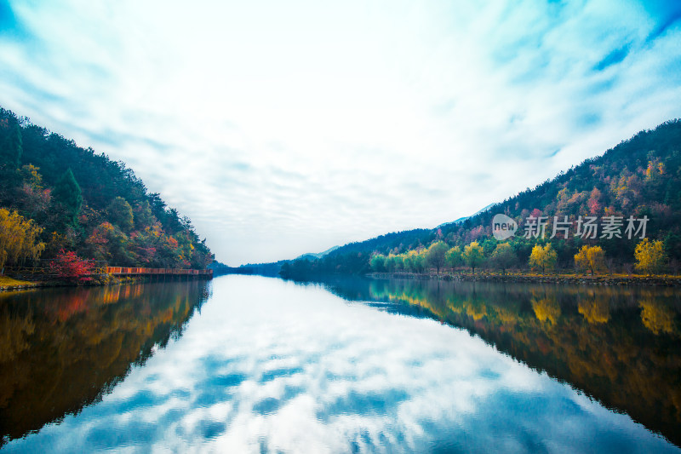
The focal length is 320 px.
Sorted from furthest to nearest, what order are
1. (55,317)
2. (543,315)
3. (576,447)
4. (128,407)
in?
(543,315), (55,317), (128,407), (576,447)

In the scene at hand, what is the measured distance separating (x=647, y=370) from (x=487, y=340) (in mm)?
5160

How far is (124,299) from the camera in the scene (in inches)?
976

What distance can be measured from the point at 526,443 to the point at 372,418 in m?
2.76

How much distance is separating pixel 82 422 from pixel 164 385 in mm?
2214

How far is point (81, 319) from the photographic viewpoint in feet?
49.3

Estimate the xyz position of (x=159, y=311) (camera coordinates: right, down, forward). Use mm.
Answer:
(-11400, 5311, 19859)

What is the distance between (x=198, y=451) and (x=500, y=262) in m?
73.4

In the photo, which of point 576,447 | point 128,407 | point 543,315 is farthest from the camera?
point 543,315

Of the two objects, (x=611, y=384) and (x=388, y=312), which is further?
(x=388, y=312)

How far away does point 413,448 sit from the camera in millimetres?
5309

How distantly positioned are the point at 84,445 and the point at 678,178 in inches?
4086

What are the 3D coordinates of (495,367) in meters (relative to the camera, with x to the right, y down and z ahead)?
(4.81, 4.37, 9.80)

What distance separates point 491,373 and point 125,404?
9.43 m

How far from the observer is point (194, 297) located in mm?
30500

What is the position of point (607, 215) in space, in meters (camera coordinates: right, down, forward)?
(59.71, -2.48, 70.50)

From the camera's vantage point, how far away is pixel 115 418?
6148 millimetres

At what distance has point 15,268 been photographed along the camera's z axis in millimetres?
31375

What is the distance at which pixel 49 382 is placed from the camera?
24.5ft

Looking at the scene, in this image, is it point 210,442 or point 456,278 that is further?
point 456,278

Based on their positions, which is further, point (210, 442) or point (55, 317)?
point (55, 317)

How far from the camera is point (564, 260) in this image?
67.2 meters

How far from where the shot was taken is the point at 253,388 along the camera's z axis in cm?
800
